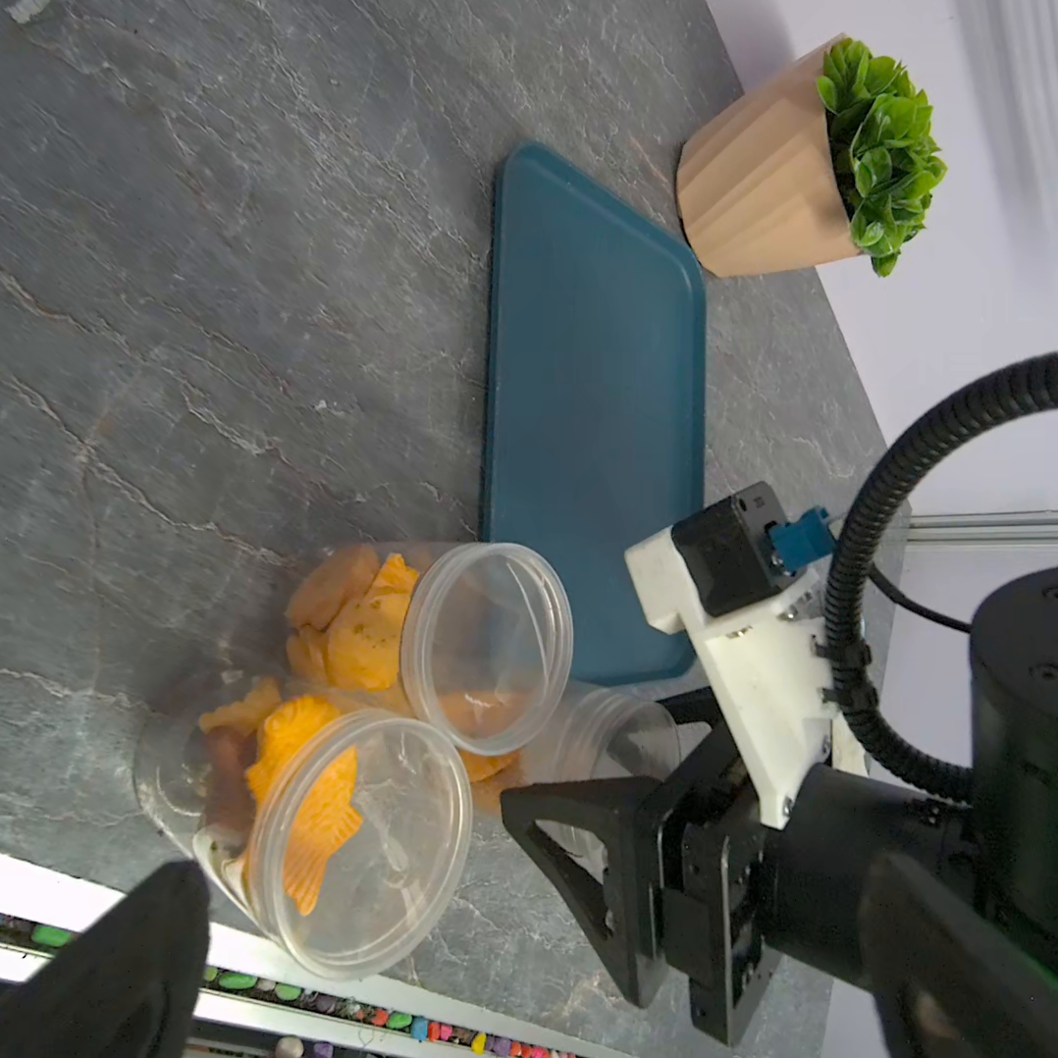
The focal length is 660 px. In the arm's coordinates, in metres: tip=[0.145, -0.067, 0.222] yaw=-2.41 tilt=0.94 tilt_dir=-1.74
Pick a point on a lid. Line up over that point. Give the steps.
Lid: at (363, 833)
Where the gripper would land: (97, 701)
Gap right in the image ≈ 0.037 m
Gap up in the image ≈ -0.026 m
Image right, in the arm's axes = (cos(yaw), sin(yaw)) = (cos(-2.41), sin(-2.41)) = (-0.744, -0.668)
Image up, in the arm's axes = (-sin(yaw), cos(yaw)) = (0.668, -0.744)
Move = gap right × image right + gap up × image up = 0.037 × (-0.744, -0.668) + (-0.026) × (0.668, -0.744) = (-0.045, -0.005) m
Target = tip + move = (0.145, -0.067) + (-0.045, -0.005) = (0.100, -0.072) m
Distance to move = √((-0.045)² + (-0.005)²) = 0.045 m
Lined up before moving (within 0.02 m)? 0.045 ≥ 0.02, so no
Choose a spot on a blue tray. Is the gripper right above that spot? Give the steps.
Blue tray: at (599, 290)
Where the gripper would land: (97, 701)
Gap right in the image ≈ 0.278 m
Gap up in the image ≈ 0.212 m
Image right, in the arm's axes = (cos(yaw), sin(yaw)) = (cos(-2.41), sin(-2.41)) = (-0.744, -0.668)
Image up, in the arm's axes = (-sin(yaw), cos(yaw)) = (0.668, -0.744)
Move = gap right × image right + gap up × image up = 0.278 × (-0.744, -0.668) + 0.212 × (0.668, -0.744) = (-0.065, -0.343) m
Target = tip + move = (0.145, -0.067) + (-0.065, -0.343) = (0.080, -0.410) m
Distance to move = √((-0.065)² + (-0.343)²) = 0.349 m
Lined up (within 0.02 m)? 0.349 ≥ 0.02, so no
